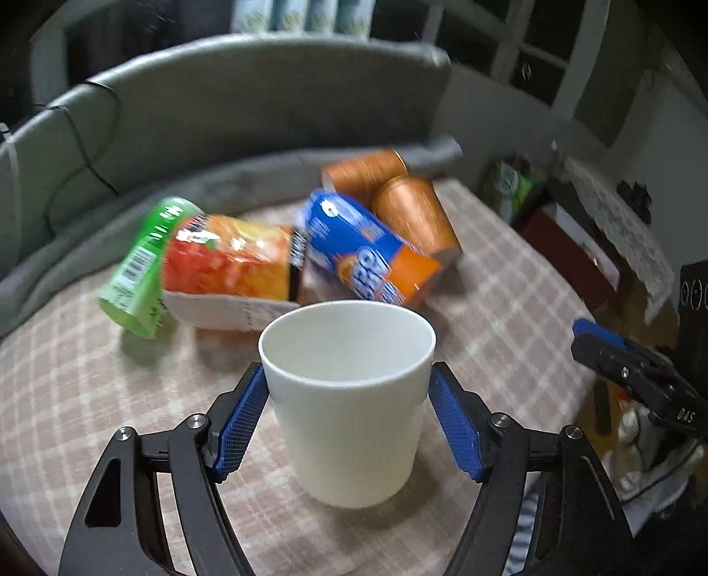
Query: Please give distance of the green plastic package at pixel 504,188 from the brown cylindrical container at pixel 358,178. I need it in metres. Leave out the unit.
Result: 0.516
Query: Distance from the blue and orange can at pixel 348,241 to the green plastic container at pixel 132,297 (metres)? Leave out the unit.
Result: 0.168
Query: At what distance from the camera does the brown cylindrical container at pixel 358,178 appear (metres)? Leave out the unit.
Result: 0.266
